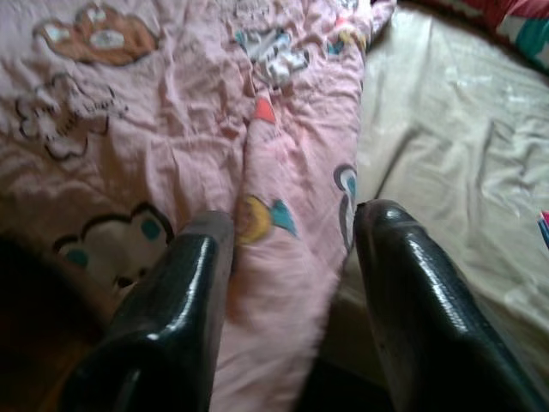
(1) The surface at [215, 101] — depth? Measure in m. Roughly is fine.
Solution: 0.51
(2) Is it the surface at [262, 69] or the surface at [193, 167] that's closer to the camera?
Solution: surface at [193, 167]
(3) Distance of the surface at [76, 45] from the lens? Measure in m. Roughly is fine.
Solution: 0.52
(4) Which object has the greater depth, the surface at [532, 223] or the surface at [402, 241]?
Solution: surface at [532, 223]
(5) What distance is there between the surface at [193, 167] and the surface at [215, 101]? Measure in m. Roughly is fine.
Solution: 0.14
